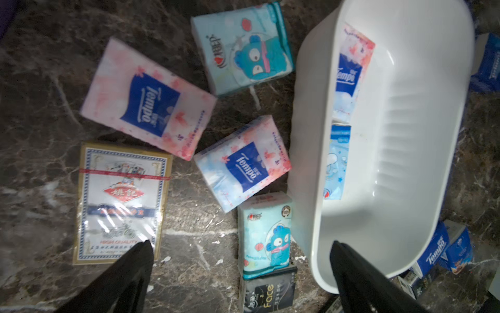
If the pale pink pack at pixel (141,100) tows the teal cartoon pack at pixel (242,41) behind it, which way is the pair heading in the image, right or left? left
If this photo were mirrored horizontally, which would appear on the left, the pale pink pack at pixel (141,100) or the teal cartoon pack at pixel (242,41)? the teal cartoon pack
